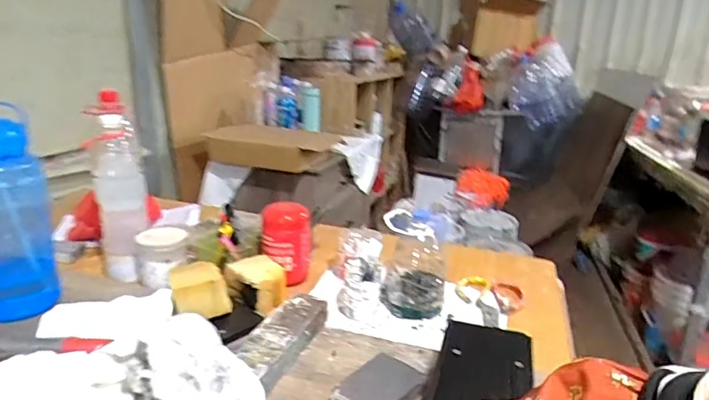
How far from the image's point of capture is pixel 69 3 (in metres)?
1.60

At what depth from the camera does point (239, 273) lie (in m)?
0.81

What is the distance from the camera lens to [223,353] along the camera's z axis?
57.6 centimetres

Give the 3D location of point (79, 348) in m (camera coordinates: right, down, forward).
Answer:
(-0.341, 0.185, 0.619)

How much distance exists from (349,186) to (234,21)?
101.4 centimetres

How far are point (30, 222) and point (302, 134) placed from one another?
3.965ft

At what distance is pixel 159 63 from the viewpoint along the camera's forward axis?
5.885ft

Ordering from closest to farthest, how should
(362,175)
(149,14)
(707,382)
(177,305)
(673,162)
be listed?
1. (707,382)
2. (177,305)
3. (149,14)
4. (362,175)
5. (673,162)

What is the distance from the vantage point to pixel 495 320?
0.81m

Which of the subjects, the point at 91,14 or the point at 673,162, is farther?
the point at 673,162

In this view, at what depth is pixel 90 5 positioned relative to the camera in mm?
1613

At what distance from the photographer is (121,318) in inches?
26.01

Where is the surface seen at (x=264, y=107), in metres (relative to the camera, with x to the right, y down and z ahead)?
(-0.402, -0.412, 2.225)

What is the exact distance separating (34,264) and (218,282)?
0.973ft

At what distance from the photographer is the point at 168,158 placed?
70.35 inches

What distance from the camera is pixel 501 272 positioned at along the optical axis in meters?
0.97

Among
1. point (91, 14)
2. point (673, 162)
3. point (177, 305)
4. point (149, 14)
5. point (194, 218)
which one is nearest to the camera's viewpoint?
point (177, 305)

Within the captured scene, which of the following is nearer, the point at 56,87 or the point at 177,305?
the point at 177,305

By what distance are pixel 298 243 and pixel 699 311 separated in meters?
1.71

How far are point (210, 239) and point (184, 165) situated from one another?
1.09 m

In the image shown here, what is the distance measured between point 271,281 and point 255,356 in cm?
20.0

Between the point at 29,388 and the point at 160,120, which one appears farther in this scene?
the point at 160,120

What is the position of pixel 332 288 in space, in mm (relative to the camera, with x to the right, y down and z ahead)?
(-41, 163, 914)
